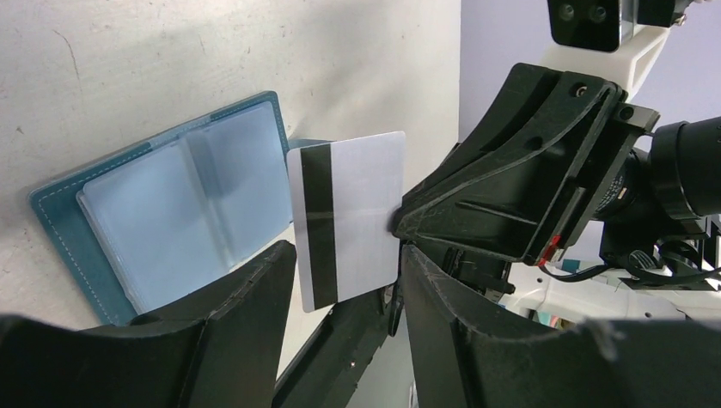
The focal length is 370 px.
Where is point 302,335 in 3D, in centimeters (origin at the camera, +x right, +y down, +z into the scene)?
(-5.6, 12.8, 36.1)

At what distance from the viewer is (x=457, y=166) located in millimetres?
191

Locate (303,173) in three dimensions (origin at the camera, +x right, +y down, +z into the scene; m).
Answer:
(-0.023, -0.012, 0.153)

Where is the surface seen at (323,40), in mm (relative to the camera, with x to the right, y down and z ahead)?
(-30, -134, 306)

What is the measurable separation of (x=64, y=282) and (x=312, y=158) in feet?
0.438

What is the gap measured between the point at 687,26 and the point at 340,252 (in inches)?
23.44

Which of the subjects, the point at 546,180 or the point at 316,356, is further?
the point at 316,356

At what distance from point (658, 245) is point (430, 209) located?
7.64 inches

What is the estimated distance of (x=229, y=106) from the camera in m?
0.234

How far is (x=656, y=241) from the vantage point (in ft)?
0.834

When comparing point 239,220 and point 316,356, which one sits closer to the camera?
point 239,220

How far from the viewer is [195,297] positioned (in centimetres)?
8.8

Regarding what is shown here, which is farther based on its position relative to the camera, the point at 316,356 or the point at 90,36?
the point at 316,356

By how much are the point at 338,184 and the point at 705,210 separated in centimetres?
21.6

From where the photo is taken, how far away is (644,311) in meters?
0.421

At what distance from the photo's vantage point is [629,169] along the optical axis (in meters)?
0.223

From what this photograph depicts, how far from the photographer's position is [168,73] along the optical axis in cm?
19.7

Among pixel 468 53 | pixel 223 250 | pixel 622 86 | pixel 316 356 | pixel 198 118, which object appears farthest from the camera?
pixel 468 53

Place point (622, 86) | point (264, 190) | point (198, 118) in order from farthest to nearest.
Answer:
point (264, 190) > point (198, 118) > point (622, 86)

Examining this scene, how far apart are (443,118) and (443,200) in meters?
0.462

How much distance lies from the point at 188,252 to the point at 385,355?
434 mm

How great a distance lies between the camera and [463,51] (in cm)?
64.2

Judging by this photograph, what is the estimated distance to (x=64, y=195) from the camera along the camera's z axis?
0.537 feet
